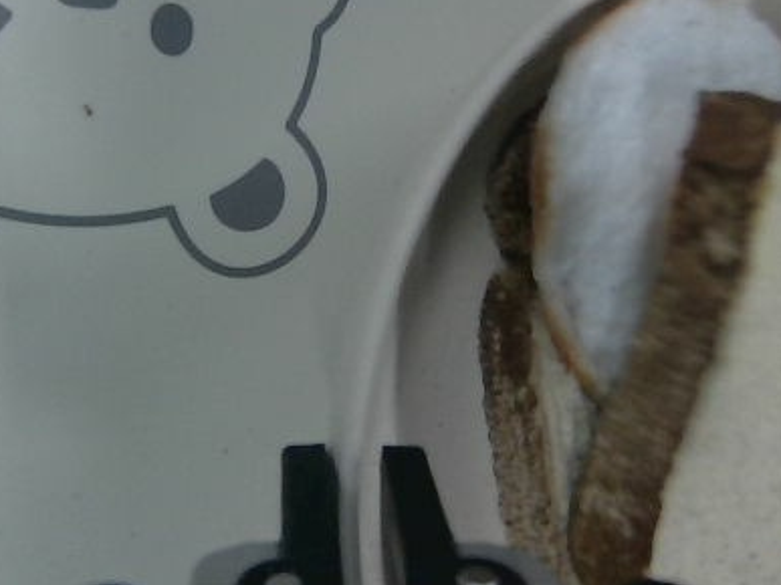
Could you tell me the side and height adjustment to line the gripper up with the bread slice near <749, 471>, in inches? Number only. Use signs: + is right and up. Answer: 2.9, 0.0
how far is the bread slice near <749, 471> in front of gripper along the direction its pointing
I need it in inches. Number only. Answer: 0.6
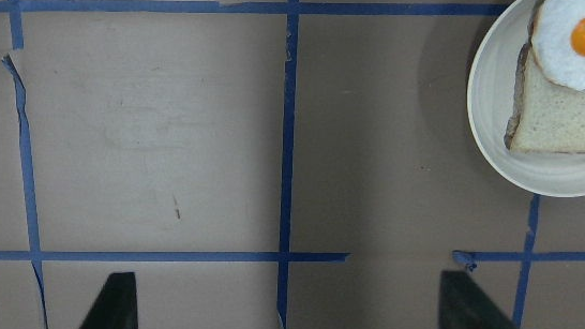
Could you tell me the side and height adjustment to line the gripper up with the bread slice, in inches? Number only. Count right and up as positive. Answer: 9.9, 0.5
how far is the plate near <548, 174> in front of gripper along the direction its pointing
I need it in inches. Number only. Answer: 11.7
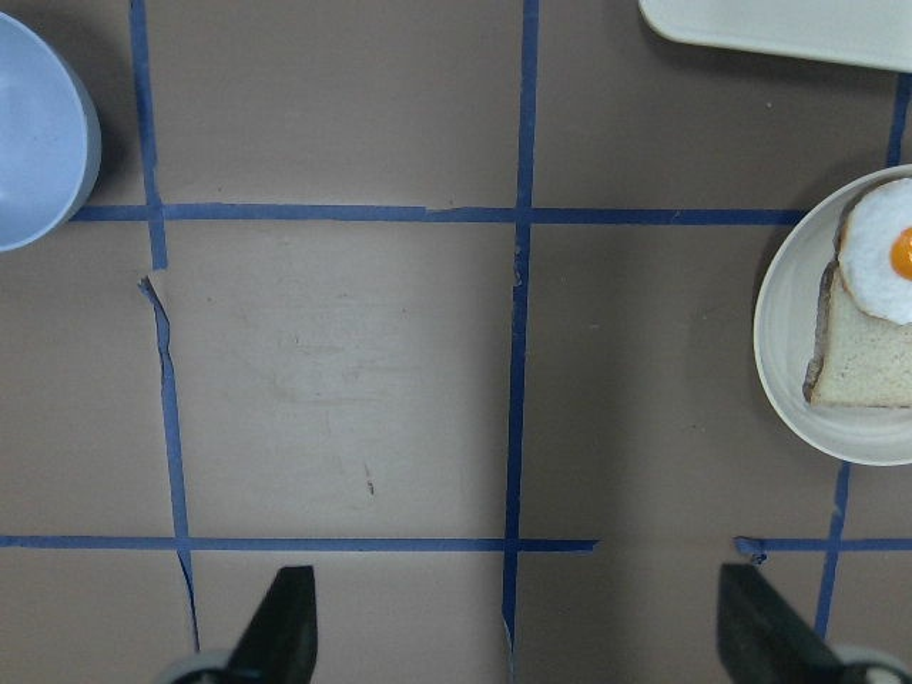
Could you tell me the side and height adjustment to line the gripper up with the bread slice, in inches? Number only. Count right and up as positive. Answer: 9.9, 0.4
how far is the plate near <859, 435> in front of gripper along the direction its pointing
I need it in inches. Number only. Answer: 11.7
